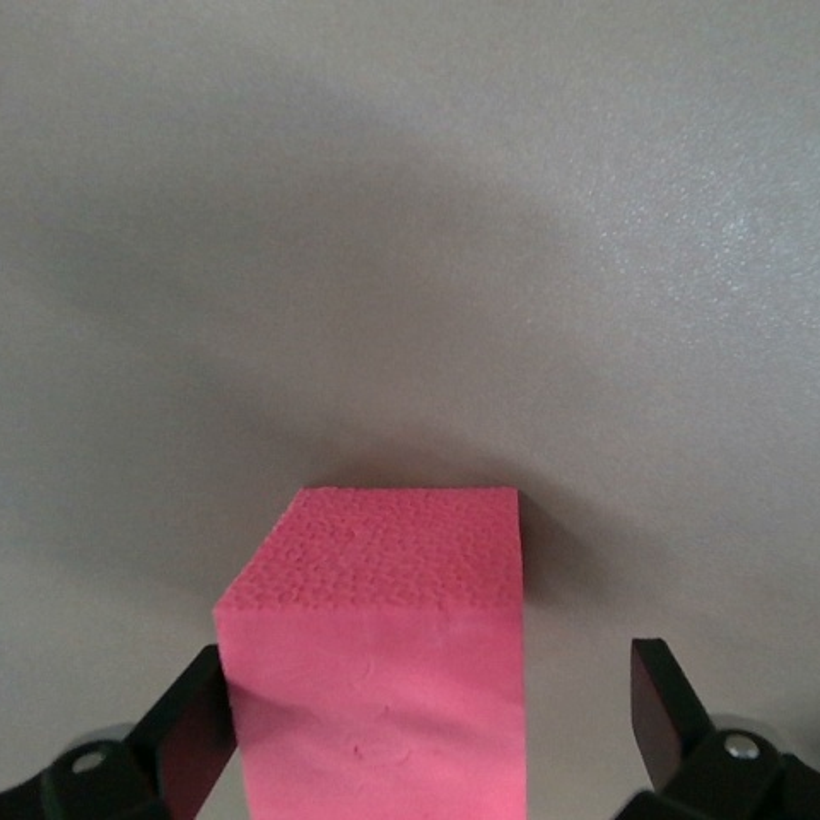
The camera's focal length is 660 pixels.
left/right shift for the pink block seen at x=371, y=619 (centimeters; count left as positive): 1
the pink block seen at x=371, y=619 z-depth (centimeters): 12
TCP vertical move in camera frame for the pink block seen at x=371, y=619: up
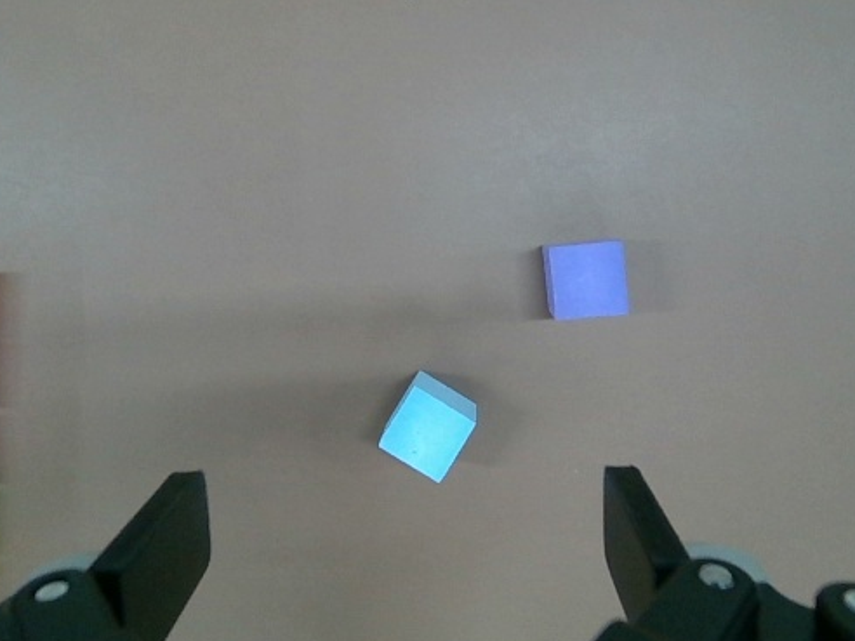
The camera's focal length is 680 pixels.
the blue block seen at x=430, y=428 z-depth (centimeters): 55
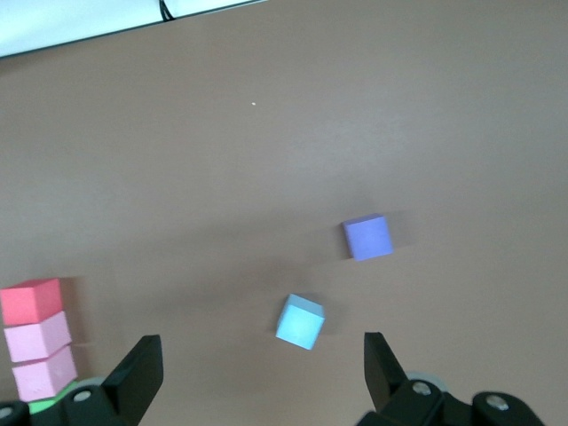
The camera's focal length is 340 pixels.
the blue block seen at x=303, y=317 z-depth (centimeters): 55
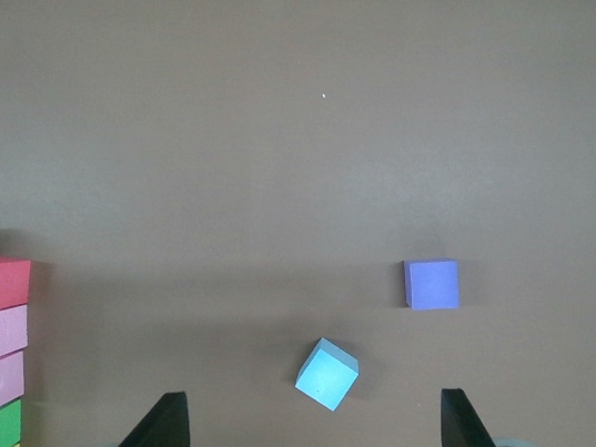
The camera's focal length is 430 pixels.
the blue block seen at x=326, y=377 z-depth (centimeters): 55
